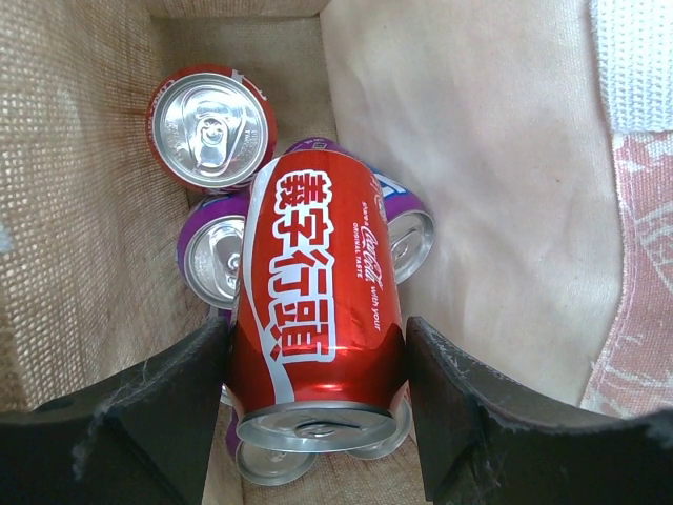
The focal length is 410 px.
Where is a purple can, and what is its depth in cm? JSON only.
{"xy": [211, 236], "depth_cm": 21.5}
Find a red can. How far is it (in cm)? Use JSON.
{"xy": [317, 374], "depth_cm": 11.3}
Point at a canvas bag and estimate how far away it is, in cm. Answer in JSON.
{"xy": [470, 99], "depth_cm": 18.2}
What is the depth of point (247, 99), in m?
0.20
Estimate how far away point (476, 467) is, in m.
0.07
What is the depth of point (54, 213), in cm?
11.5
